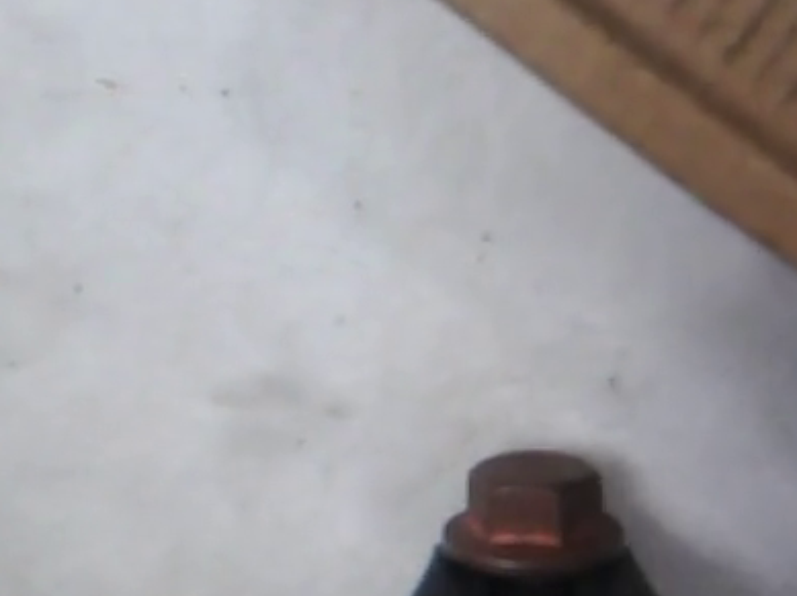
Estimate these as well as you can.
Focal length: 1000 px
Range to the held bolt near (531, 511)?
11.2 cm

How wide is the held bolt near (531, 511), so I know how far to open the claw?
1.8 cm

